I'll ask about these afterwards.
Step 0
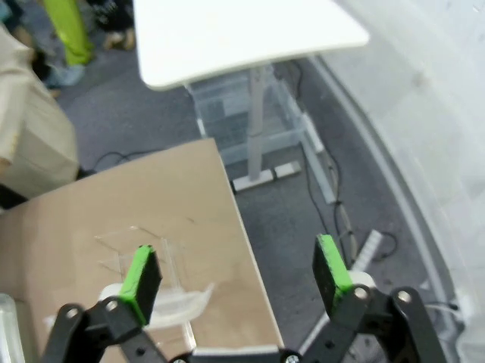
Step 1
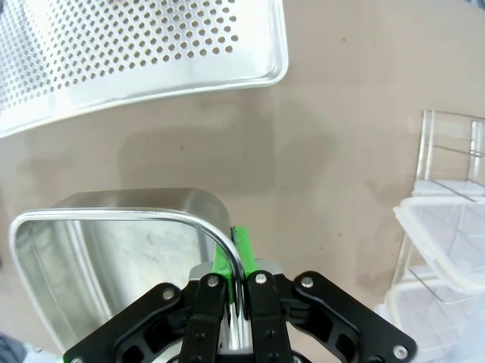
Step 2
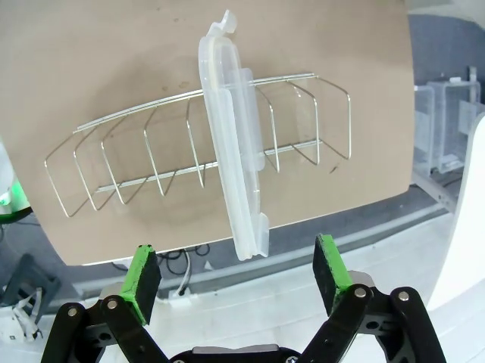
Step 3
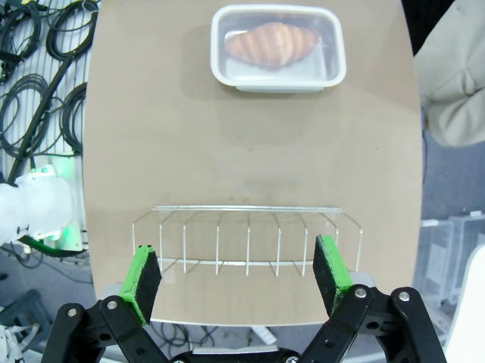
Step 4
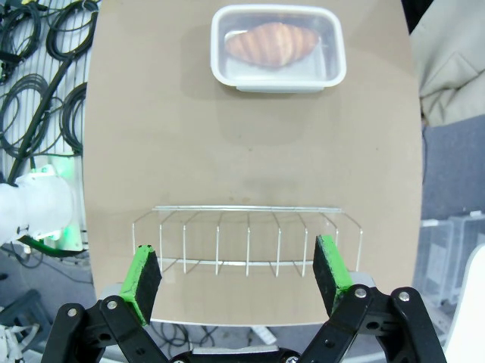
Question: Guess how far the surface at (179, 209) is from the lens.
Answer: 431 millimetres

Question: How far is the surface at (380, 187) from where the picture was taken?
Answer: 423 millimetres

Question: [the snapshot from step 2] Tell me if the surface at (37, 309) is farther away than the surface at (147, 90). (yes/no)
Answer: Yes

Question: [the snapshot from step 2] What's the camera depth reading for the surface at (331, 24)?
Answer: 284 millimetres

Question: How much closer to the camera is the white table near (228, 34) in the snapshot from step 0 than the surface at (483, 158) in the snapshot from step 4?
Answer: 614 millimetres

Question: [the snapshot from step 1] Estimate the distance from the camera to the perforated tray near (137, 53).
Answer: 233 millimetres

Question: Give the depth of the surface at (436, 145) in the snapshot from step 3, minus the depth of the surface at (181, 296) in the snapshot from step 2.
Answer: -408 millimetres

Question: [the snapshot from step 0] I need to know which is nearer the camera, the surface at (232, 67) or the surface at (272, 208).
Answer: The surface at (232, 67)

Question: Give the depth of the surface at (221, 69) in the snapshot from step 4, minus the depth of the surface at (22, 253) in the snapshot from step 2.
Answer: -1051 millimetres

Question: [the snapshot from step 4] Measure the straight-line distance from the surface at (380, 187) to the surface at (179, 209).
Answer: 334 millimetres

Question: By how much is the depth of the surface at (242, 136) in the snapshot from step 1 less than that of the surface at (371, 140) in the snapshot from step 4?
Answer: 156 millimetres

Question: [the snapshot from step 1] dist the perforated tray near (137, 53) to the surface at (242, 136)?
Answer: 135 millimetres

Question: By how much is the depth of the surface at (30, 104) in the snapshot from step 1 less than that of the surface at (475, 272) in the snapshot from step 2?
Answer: 353 millimetres

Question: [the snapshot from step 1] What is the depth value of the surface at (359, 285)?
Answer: 298 millimetres

